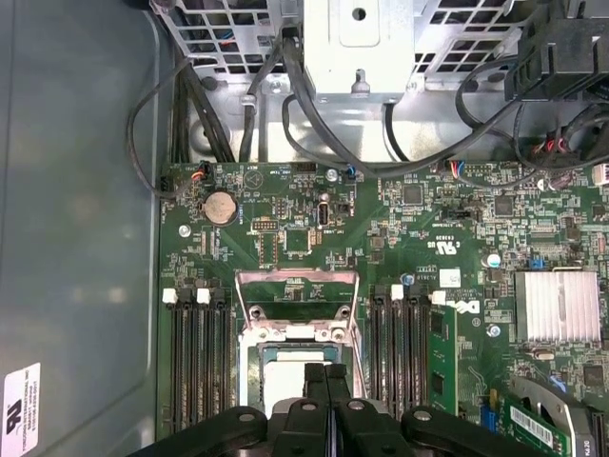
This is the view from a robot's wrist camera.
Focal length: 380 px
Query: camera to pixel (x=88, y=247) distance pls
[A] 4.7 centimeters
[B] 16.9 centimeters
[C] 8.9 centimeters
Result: B
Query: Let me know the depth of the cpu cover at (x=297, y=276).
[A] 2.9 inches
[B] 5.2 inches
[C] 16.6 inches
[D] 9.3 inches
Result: D
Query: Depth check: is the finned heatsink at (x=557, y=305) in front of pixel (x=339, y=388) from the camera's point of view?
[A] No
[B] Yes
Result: A
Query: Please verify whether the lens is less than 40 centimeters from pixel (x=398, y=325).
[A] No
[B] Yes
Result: B
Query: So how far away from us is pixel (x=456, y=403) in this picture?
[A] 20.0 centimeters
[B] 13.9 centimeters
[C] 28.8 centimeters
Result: A
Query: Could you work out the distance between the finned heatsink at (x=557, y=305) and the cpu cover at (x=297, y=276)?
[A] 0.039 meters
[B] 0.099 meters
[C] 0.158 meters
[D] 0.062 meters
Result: C
